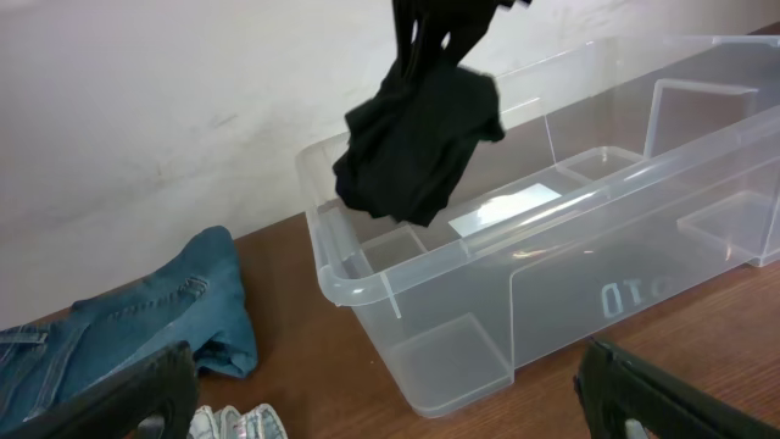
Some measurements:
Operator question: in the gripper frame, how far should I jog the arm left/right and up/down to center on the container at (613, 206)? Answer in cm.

You'd move 13.5 cm to the right and 2.6 cm down.

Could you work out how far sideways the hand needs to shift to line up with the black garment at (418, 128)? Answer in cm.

Looks like 1.9 cm to the right.

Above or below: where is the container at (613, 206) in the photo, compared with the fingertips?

The container at (613, 206) appears above the fingertips in the photo.

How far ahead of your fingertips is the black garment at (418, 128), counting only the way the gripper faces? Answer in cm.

Approximately 19.9 cm.

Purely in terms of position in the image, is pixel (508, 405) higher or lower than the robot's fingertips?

Pixel (508, 405) is lower in the image.

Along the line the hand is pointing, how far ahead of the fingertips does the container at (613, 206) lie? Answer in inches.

Around 5.8 in forward.

